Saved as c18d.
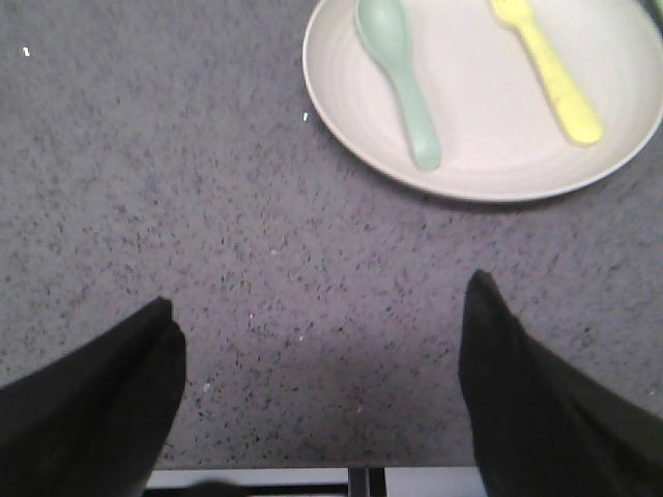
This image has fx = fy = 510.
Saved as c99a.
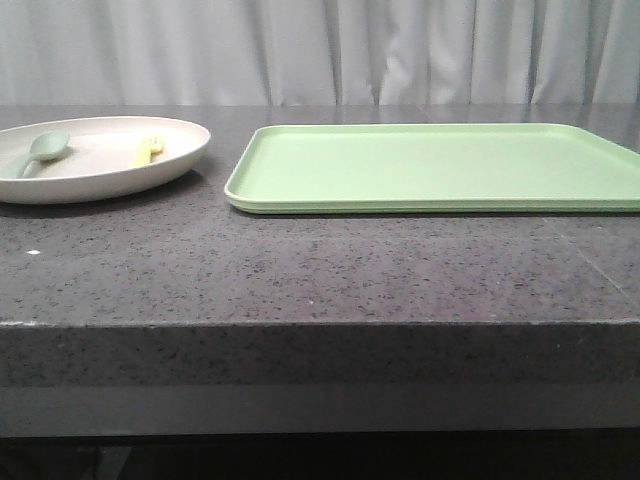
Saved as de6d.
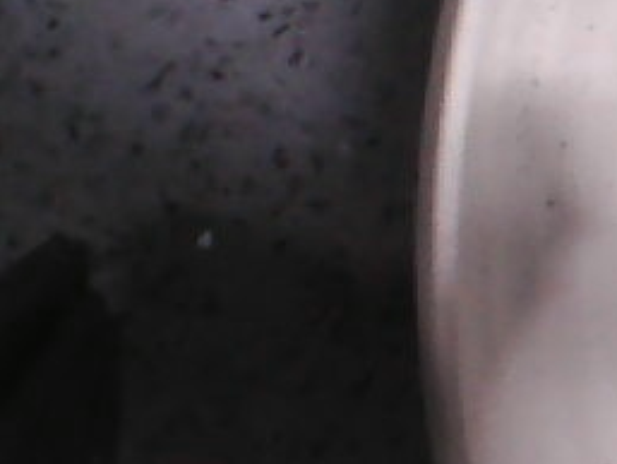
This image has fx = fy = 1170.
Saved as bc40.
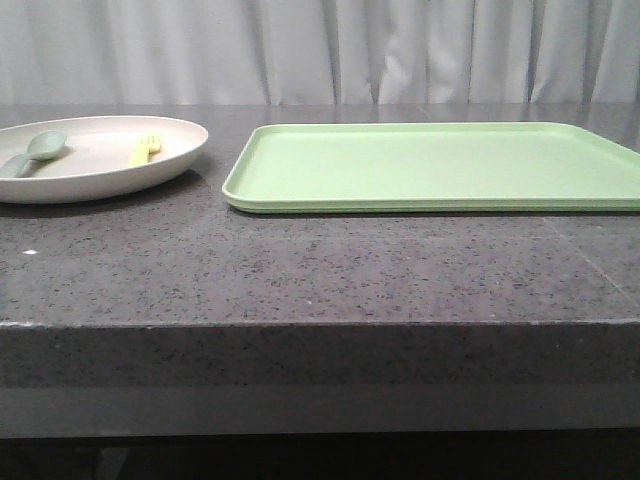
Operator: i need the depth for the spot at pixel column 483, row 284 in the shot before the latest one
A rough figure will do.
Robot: Depth: 148 mm.
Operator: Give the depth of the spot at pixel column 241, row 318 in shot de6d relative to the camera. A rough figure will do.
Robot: Roughly 151 mm from the viewpoint.
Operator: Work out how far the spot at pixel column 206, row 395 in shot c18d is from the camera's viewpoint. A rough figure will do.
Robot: It's 262 mm away.
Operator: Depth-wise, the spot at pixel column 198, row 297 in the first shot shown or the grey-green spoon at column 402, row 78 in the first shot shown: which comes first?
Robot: It looks like the spot at pixel column 198, row 297 in the first shot shown is nearer.
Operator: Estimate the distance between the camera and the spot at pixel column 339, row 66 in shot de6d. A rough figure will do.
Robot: It's 153 mm away.
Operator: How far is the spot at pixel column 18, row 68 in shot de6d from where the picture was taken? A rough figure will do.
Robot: It's roughly 138 mm from the lens.
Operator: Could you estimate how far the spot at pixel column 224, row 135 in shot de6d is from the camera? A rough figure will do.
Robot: That's 148 mm.
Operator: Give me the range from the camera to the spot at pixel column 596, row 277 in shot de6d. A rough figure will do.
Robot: It's roughly 166 mm from the lens.
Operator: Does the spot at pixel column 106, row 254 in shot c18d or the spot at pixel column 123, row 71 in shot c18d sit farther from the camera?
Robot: It would be the spot at pixel column 123, row 71 in shot c18d.
